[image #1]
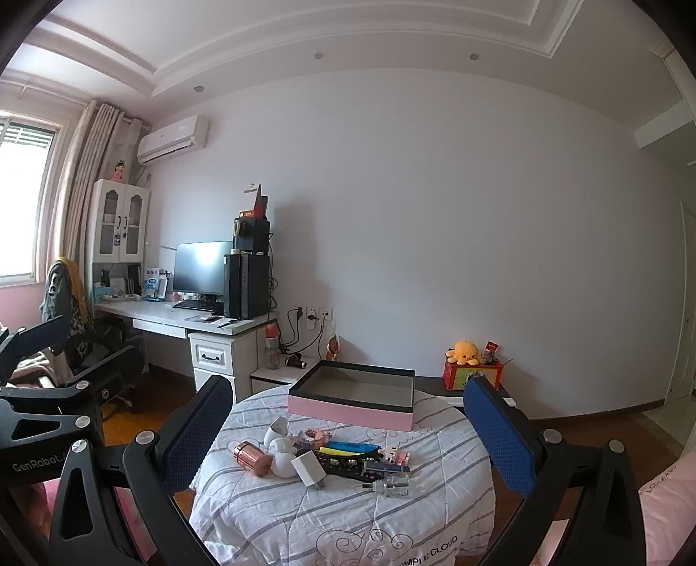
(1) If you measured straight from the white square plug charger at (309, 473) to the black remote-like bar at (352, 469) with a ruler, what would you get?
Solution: Roughly 0.08 m.
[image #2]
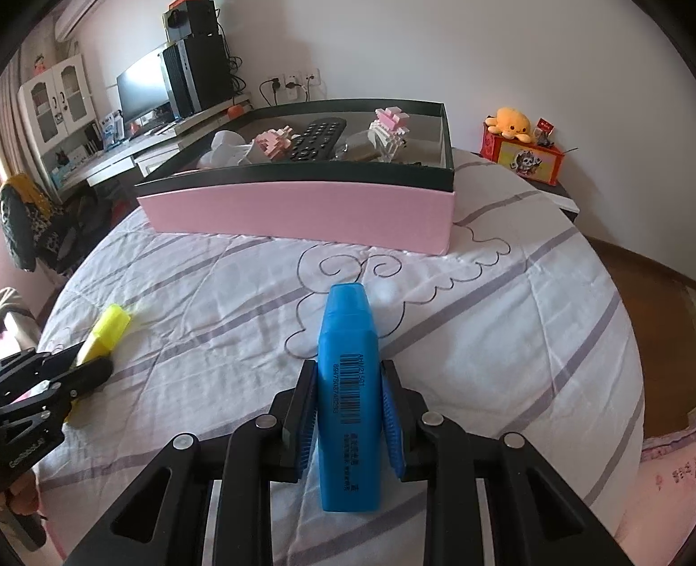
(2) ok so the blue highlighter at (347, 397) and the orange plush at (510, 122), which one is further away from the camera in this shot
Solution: The orange plush.
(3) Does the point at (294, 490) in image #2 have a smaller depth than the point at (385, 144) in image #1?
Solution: Yep.
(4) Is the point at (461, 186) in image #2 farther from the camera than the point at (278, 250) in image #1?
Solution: Nope.
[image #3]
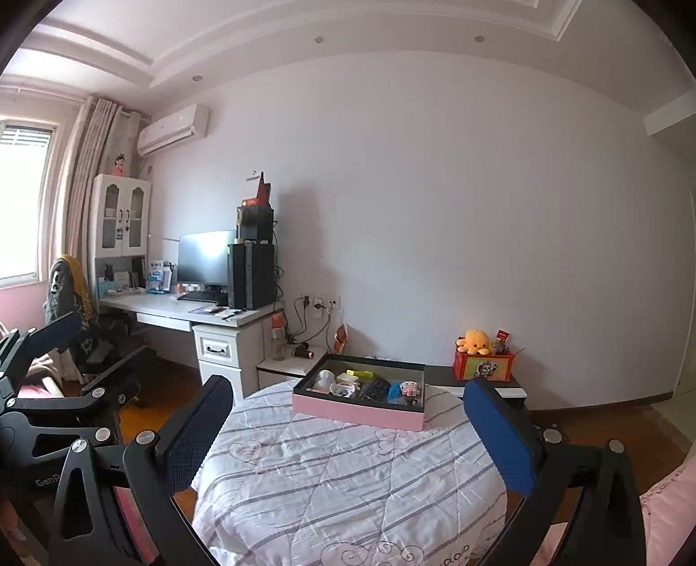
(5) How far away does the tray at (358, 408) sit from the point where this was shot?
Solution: Roughly 0.51 m.
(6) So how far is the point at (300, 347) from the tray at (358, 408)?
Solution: Roughly 1.15 m.
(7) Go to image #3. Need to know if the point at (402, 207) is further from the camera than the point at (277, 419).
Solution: Yep.
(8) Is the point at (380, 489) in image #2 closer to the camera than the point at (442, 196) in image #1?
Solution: Yep.
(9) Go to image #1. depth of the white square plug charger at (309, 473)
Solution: Roughly 0.34 m.
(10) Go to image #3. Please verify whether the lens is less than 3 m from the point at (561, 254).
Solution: Yep.
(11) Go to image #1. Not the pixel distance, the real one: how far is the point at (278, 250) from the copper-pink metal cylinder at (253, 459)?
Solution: Roughly 1.53 m.
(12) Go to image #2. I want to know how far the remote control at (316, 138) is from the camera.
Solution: Roughly 0.25 m.
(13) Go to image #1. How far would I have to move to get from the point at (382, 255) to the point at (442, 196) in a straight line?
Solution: Roughly 0.53 m.
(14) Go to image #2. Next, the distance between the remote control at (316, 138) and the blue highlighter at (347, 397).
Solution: Roughly 0.24 m.
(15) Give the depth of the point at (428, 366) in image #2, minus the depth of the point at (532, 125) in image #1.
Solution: -1.31 m.
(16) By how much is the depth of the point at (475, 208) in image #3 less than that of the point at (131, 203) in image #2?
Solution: 0.27 m.
